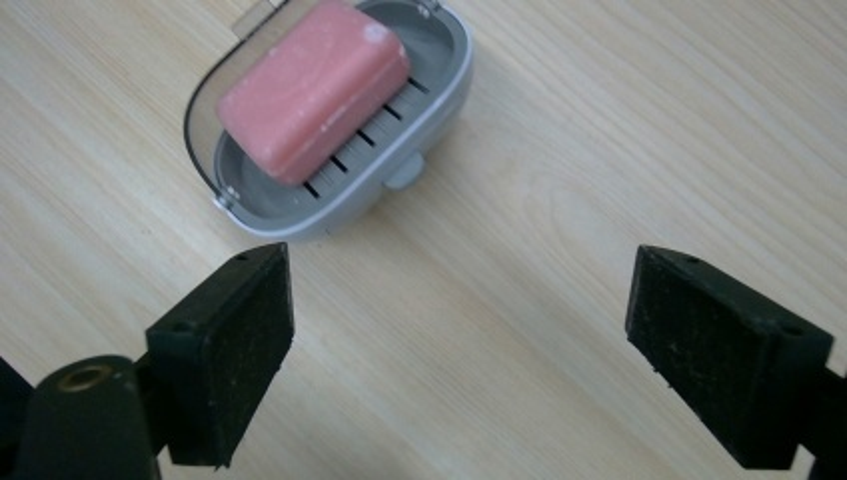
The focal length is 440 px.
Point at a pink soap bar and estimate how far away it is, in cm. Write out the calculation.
Location: (324, 79)
Edges: (248, 154), (378, 24)
Size in the image = sqrt((378 - 248)**2 + (154 - 24)**2) = 184 px
Physical size ~ 7.6 cm
Depth = focal length * physical size / size in the image = 440 * 7.6 / 184 = 18.2 cm
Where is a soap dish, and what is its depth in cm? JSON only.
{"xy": [280, 213], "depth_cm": 19.5}
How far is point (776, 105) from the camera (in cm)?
23.9
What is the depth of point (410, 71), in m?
0.192
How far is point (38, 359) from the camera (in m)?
0.227
